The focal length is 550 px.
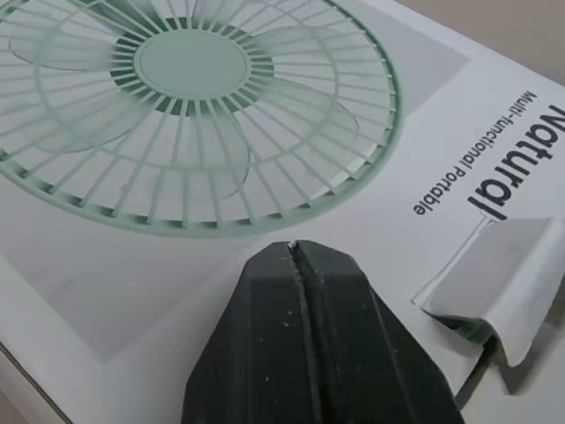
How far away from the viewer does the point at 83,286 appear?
0.323 ft

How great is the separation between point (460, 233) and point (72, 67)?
0.099 metres

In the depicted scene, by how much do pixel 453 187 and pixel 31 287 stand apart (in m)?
0.092

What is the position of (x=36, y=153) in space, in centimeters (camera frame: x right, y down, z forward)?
(-5.3, -1.3, 11.6)

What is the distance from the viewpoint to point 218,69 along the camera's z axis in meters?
0.140

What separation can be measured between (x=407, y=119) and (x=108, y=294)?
0.278 ft

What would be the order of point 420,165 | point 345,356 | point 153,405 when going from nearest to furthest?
1. point 345,356
2. point 153,405
3. point 420,165

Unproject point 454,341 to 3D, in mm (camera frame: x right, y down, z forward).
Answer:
(32, 24, 101)

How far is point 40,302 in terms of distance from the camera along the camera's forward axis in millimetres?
96

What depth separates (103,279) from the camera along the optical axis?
0.100 metres

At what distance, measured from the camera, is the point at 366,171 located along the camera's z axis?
0.415ft

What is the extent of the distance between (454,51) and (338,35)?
1.36 inches

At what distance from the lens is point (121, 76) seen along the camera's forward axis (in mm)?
133

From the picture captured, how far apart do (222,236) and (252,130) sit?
0.032 m

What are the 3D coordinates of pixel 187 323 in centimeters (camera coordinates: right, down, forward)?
(-1.7, 2.0, 9.6)

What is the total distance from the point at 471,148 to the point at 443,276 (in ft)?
0.135

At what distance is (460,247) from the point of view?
0.379 feet

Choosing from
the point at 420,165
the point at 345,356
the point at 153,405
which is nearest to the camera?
the point at 345,356

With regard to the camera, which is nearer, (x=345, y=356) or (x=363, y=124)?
(x=345, y=356)

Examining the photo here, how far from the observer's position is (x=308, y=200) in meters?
0.119

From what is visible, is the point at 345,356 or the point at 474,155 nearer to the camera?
the point at 345,356

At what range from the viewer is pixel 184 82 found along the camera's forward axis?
0.445 ft
